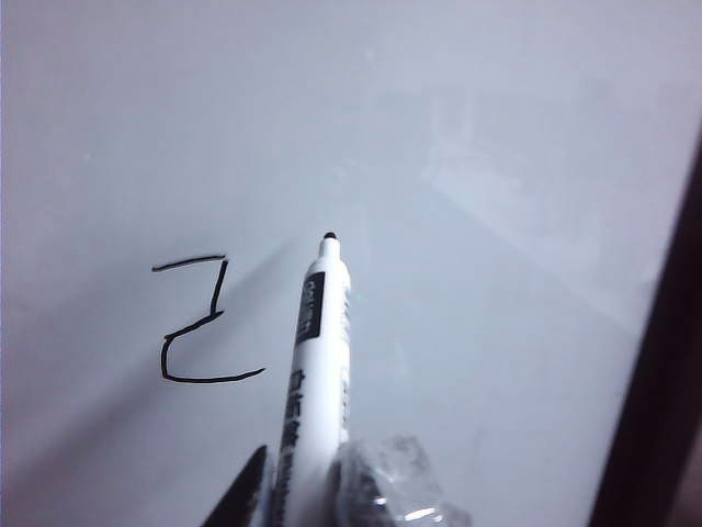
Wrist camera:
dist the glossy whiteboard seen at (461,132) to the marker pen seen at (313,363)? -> Approximately 14.4 centimetres.
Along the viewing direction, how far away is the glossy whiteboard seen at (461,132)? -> It's 22.2 centimetres away.
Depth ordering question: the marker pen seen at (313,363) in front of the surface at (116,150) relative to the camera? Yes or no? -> Yes
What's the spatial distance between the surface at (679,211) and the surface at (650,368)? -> Best guess: 8.5 centimetres.
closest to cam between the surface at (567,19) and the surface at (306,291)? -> The surface at (306,291) is nearer.
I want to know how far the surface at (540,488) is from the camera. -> Its depth is about 30.9 centimetres.
